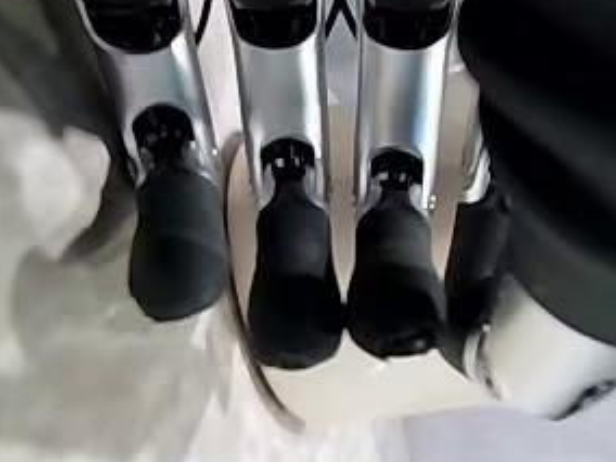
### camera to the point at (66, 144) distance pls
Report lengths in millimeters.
117 mm.

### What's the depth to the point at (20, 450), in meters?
0.097 m.

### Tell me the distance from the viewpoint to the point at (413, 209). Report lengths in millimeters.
143 mm.

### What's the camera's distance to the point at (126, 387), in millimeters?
126 mm.

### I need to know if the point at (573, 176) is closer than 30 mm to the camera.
No.

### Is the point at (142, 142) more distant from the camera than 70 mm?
Yes.

